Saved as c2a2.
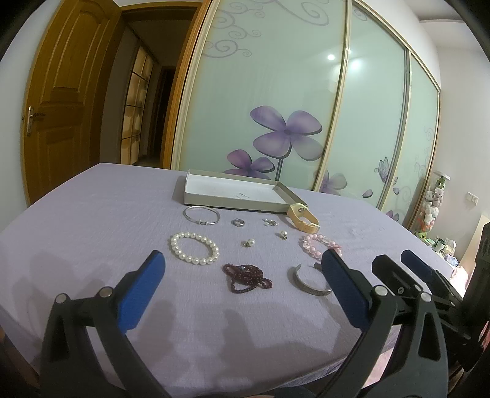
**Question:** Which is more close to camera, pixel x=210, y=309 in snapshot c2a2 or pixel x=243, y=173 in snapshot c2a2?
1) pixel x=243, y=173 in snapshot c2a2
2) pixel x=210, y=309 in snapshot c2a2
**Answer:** 2

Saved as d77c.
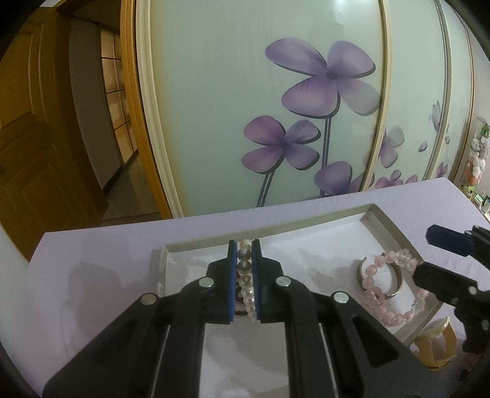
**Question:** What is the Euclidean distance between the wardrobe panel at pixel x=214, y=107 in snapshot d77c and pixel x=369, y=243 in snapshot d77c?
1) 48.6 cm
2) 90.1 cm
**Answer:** 1

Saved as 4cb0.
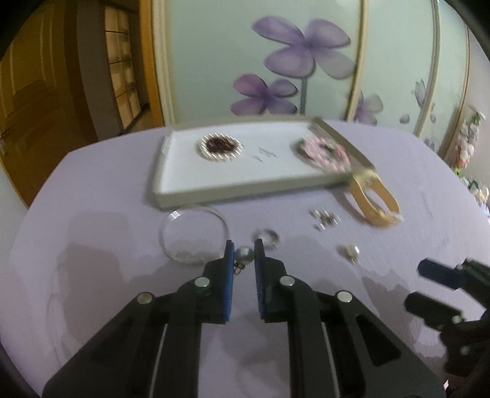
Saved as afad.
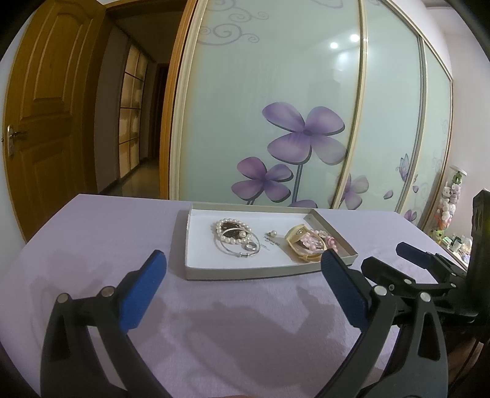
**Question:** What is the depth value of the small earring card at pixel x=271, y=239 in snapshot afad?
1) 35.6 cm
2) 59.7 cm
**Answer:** 1

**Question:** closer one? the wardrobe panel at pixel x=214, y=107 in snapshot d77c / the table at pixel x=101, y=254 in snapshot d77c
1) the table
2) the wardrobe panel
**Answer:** 1

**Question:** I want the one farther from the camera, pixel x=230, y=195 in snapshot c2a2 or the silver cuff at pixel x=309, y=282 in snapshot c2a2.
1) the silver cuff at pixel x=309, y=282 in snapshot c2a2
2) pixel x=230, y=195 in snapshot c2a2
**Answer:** 2

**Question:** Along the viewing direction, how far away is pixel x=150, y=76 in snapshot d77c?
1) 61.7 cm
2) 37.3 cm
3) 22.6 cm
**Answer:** 2

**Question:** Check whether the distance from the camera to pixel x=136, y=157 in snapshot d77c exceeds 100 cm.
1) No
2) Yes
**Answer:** 2

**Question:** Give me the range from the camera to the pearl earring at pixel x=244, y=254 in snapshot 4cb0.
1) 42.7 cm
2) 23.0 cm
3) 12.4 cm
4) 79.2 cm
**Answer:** 3

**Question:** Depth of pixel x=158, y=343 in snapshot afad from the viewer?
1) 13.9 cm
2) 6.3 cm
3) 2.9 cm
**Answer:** 1

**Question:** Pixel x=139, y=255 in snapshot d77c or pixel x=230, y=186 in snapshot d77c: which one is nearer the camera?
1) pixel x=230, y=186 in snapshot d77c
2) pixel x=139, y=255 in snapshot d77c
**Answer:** 2

